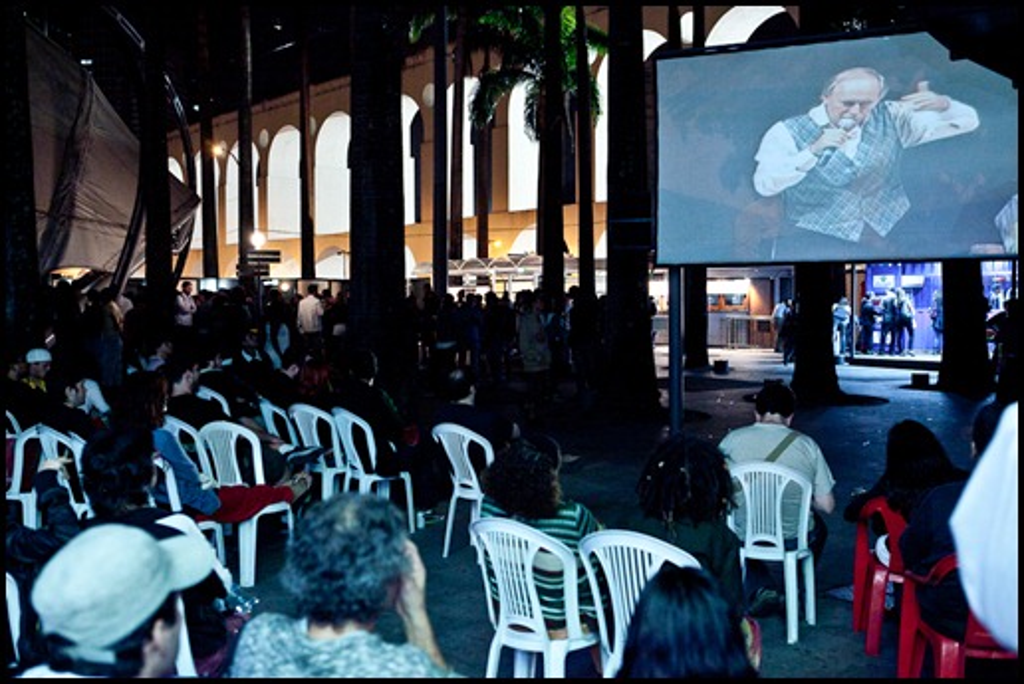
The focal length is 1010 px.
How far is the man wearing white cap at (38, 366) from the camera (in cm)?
769.5
